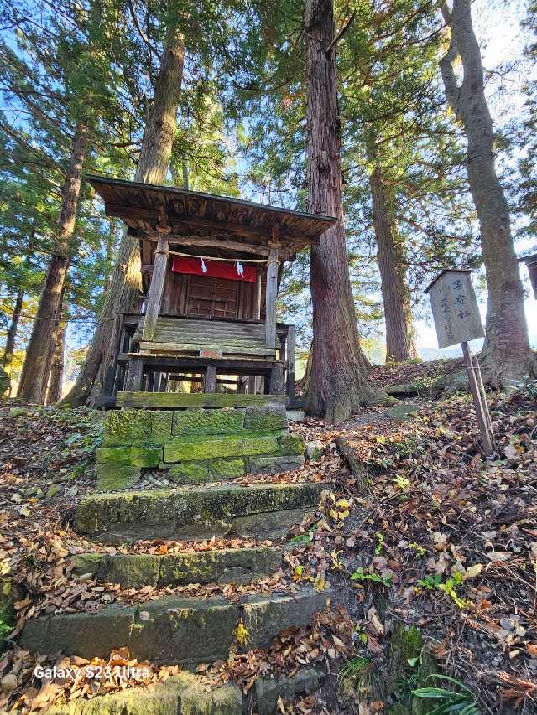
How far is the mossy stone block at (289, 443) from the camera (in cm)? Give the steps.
Opposite edges: (279, 444), (304, 444)
Actual size ~ 35.0 cm
Size in pixels = 304 - 279 = 25 px
Focal length ~ 310 px
Distance = focal length * actual size / size in pixels = 310 * 35.0 / 25 = 434.0 cm
